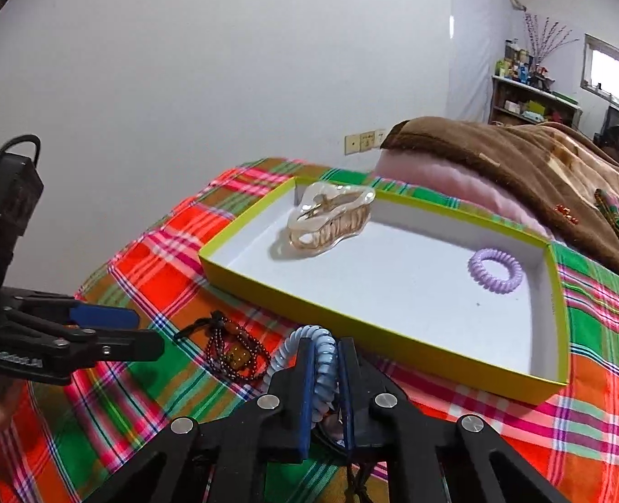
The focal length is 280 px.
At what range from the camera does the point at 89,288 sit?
0.240 meters

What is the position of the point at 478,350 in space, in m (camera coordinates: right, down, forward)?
(0.115, 0.065, 0.157)

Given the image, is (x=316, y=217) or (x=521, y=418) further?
(x=316, y=217)

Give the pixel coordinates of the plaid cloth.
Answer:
[597,335]

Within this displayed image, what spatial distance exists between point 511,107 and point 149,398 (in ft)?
8.218

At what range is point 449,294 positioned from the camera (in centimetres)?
19.7

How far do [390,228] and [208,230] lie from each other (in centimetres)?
18.9

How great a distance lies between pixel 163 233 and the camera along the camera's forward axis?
0.294m

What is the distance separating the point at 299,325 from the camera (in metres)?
0.191

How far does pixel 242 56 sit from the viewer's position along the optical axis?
741 mm

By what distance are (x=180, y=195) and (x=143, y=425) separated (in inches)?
34.73

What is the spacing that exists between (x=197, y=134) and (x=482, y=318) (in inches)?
36.30

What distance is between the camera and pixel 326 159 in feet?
3.829

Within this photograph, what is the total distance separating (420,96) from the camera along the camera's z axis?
1252 mm

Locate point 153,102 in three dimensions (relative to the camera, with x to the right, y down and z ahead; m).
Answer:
(-0.477, -0.464, 0.669)

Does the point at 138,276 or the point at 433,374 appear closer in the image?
the point at 433,374

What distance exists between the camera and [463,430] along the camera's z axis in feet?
0.185

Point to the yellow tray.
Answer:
[370,331]

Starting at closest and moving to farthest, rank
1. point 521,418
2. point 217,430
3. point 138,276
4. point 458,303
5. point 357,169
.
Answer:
1. point 217,430
2. point 521,418
3. point 458,303
4. point 138,276
5. point 357,169
